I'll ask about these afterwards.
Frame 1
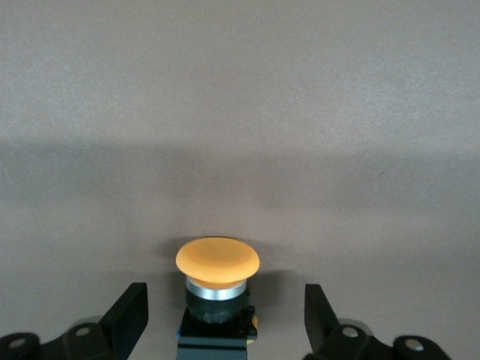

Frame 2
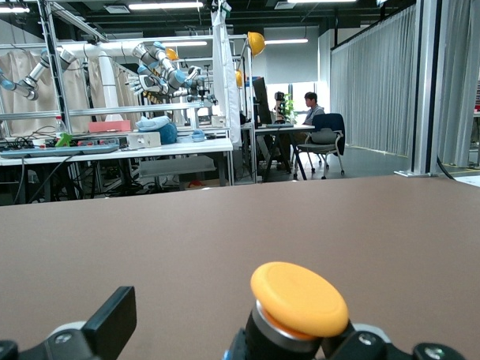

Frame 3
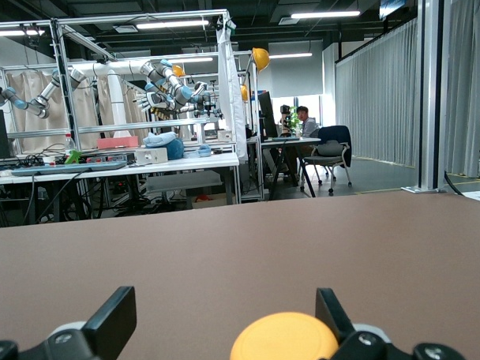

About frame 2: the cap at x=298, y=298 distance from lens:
12 centimetres.
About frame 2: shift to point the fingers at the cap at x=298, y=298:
3 centimetres to the right, then 2 centimetres up.
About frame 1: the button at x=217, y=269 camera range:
13 centimetres.
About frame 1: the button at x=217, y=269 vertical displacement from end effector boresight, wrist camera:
3 centimetres up.
